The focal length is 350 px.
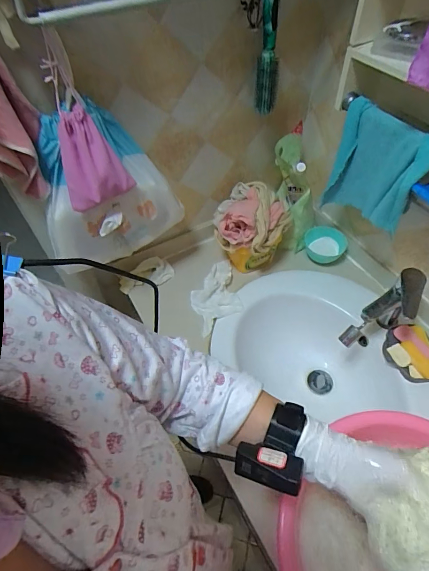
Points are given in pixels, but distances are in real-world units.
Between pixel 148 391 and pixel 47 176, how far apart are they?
1.356 feet

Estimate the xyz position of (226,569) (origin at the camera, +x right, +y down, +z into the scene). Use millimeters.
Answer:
(16, 383, 470)

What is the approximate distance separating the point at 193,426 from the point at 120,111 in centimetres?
53.8

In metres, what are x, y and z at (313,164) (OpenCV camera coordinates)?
(0.252, -0.307, 0.887)

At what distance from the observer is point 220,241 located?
0.788 m

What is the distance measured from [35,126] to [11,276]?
369 millimetres

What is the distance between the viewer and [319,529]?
20.22 inches

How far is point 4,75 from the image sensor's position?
1.509 feet

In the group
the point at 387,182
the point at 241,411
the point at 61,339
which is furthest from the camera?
the point at 387,182

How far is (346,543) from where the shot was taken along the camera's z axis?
49.7 cm

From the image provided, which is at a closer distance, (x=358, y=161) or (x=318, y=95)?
(x=358, y=161)

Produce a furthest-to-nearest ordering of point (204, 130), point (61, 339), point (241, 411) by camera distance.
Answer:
point (204, 130) > point (241, 411) > point (61, 339)

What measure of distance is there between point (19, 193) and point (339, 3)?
2.199ft

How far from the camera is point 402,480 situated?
34.7 centimetres

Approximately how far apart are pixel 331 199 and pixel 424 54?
12.37 inches

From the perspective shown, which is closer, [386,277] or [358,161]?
[358,161]

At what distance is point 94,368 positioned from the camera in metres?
0.281

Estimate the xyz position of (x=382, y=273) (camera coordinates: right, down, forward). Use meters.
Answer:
(0.397, -0.029, 0.825)

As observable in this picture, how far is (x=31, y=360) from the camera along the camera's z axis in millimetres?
248

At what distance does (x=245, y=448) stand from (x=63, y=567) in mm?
206

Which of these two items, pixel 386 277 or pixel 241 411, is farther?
pixel 386 277

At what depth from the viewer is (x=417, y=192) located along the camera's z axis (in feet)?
1.737

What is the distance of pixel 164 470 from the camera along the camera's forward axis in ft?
0.976
